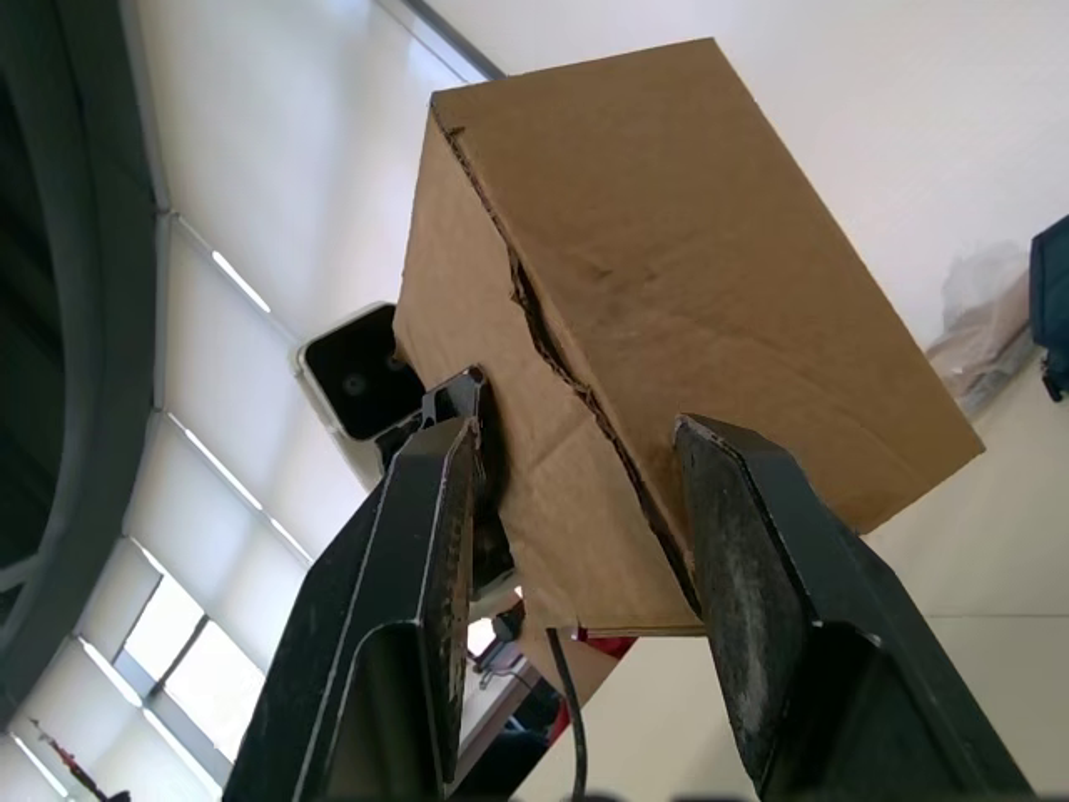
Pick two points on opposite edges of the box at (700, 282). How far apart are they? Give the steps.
Real size: about 7.9 cm
Edges: (499, 405), (826, 206)
Size in the image = sqrt((826 - 499)^2 + (405 - 206)^2) = 383 px
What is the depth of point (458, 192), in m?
0.12
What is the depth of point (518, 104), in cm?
12.0
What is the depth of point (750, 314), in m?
0.12
